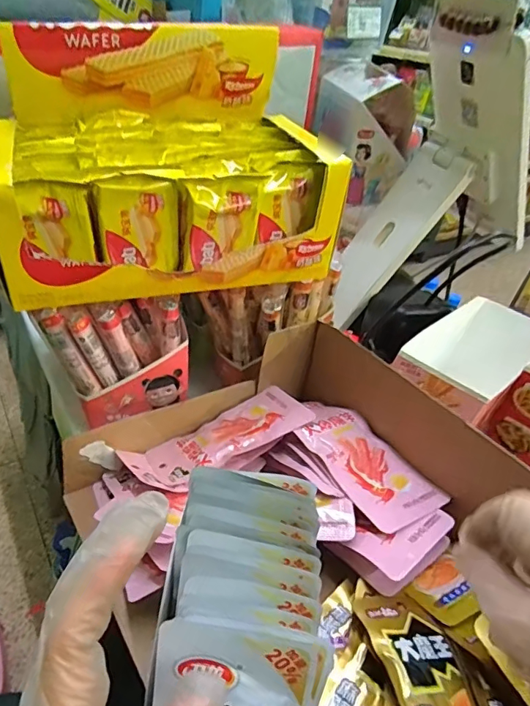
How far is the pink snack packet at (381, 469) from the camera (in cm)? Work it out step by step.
Edges: (304, 403), (427, 516)
Physical span ≈ 14.0 cm
Span in pixels = √((427 - 304)² + (516 - 403)²) = 167 px
Focal length ≈ 480 px
Depth = focal length · physical span / span in pixels = 480 · 14.0 / 167 = 40.2 cm
